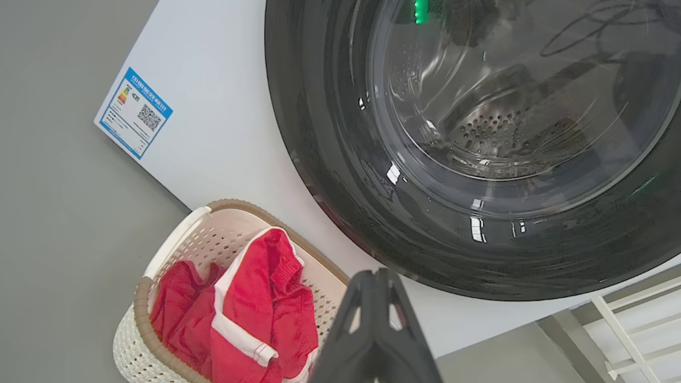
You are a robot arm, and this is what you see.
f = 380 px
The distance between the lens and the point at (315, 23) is 15.9 in.
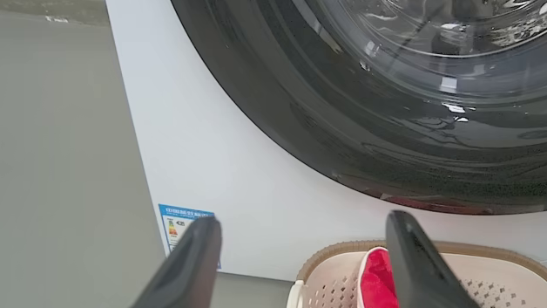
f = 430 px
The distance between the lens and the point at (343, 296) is 18.5 in.
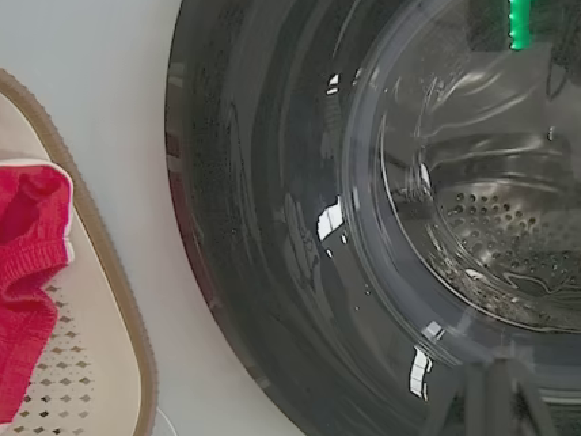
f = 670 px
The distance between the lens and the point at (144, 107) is 20.4 in.
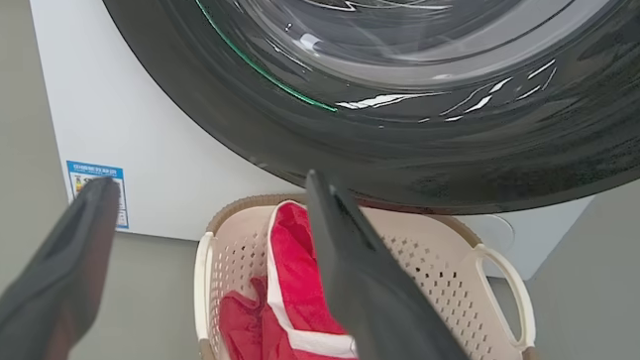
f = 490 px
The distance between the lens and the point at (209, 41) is 16.4 in.
